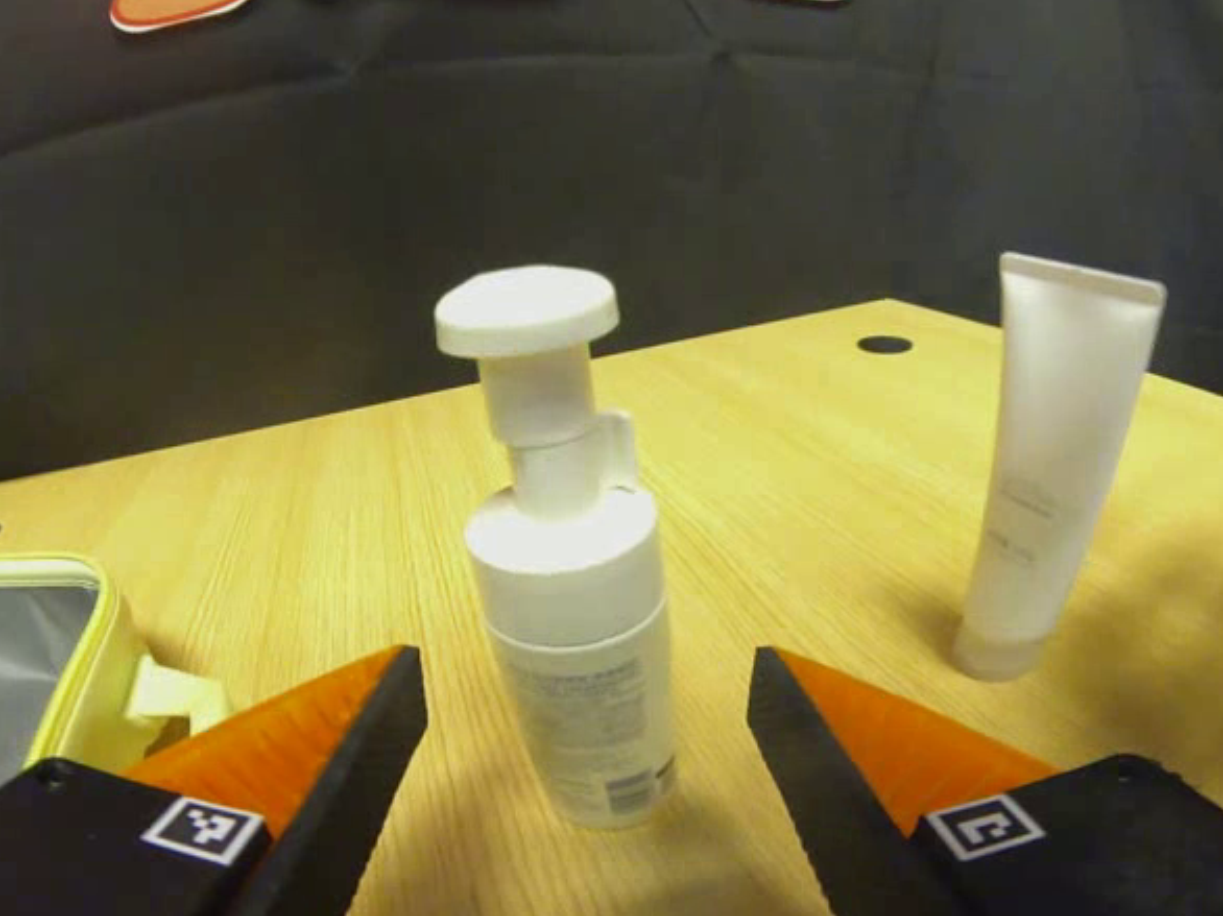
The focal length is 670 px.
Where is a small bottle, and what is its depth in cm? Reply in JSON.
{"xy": [560, 537], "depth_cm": 12.8}
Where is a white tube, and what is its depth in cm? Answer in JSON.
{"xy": [1080, 318], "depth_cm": 15.5}
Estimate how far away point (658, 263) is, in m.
0.639
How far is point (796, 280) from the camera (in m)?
0.710
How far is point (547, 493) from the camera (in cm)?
12.8
